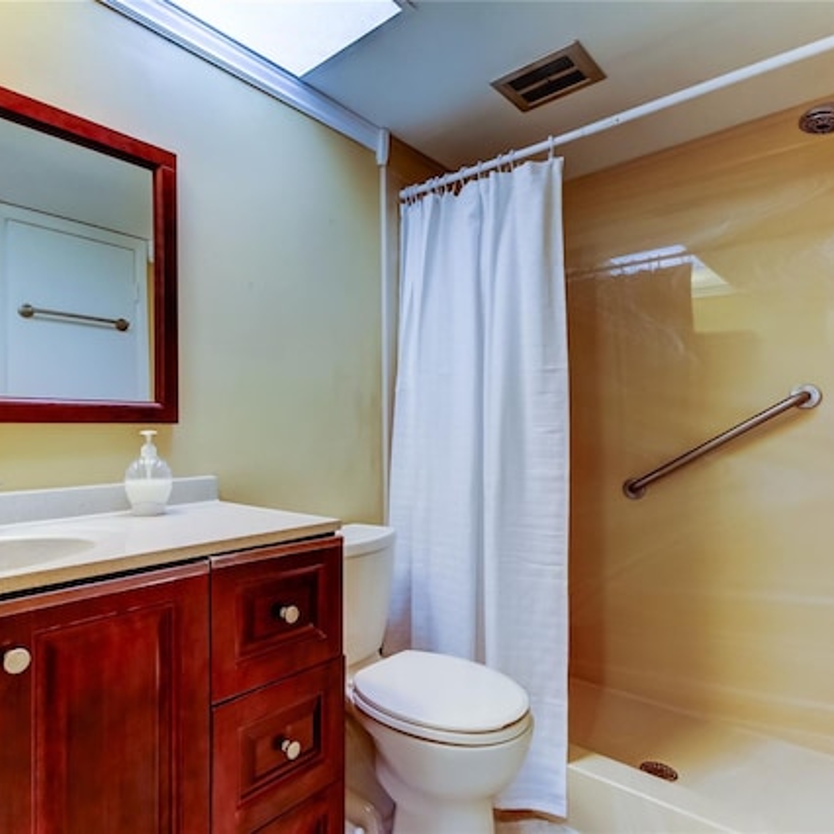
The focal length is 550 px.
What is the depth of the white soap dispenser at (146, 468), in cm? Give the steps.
Edges: (148, 429), (148, 515)
Physical size ≈ 18.8 cm
Apparent size = 515 - 429 = 86 px
Distance from the camera = focal length · physical size / apparent size = 550 · 18.8 / 86 = 120.2 cm
